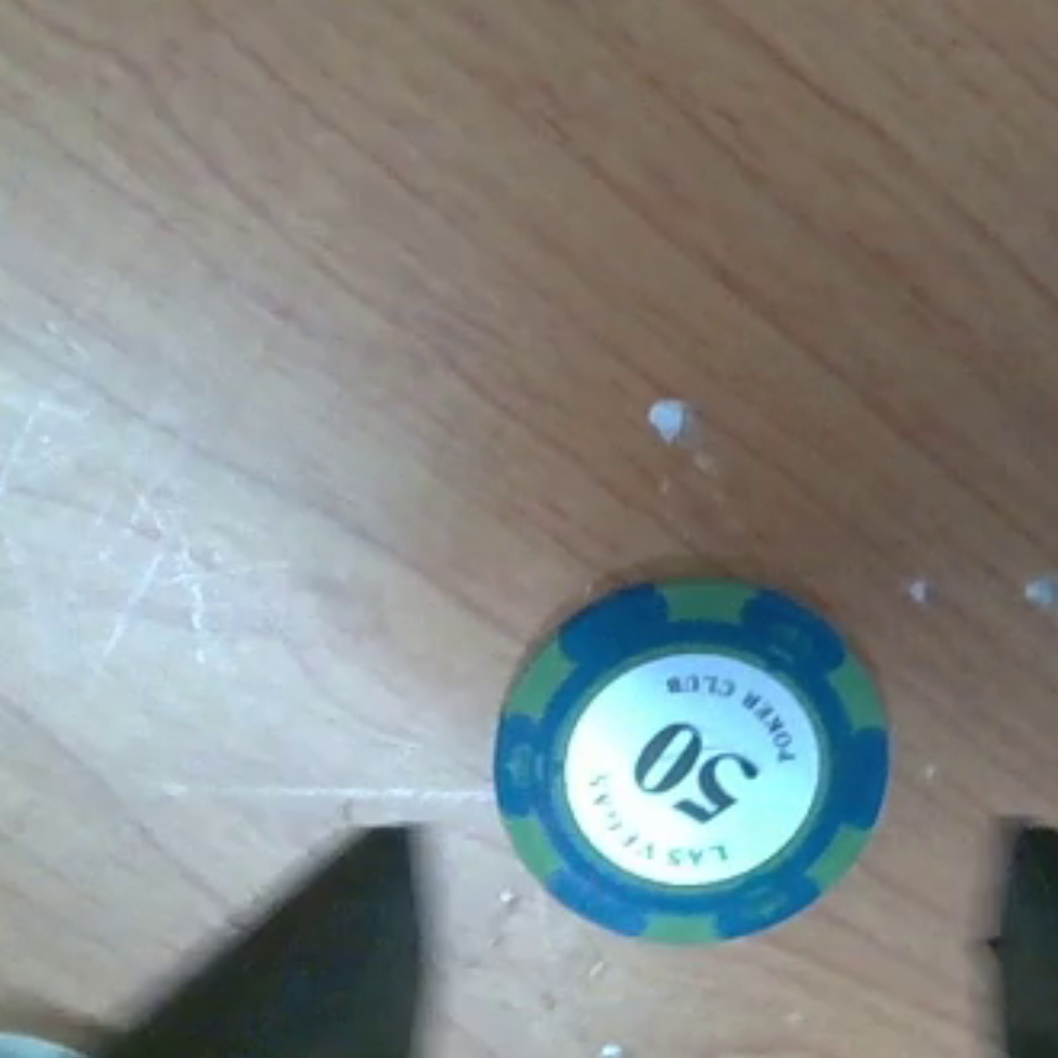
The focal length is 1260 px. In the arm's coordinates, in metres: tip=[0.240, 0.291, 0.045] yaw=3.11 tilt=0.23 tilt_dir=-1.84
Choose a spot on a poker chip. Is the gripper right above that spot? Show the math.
Poker chip: pixel (697, 751)
Spot straight below the gripper: (693, 719)
Error right in the picture ≈ 0.000 m
Error up in the picture ≈ -0.004 m
Picture right, in the arm's axes = (cos(yaw), sin(yaw)) = (cos(3.11), sin(3.11)) = (-1.000, 0.032)
Picture up, in the arm's axes = (-sin(yaw), cos(yaw)) = (-0.032, -1.000)
Move = error right · picture right + error up · picture up = 0.000 · (-1.000, 0.032) + (-0.004) · (-0.032, -1.000) = (0.000, 0.004) m
Target = tip + move = (0.240, 0.291) + (0.000, 0.004) = (0.240, 0.295) m
Length of the move = √(0.000² + 0.004²) = 0.004 m
Lined up (within 0.02 m)? 0.004 < 0.02, so yes
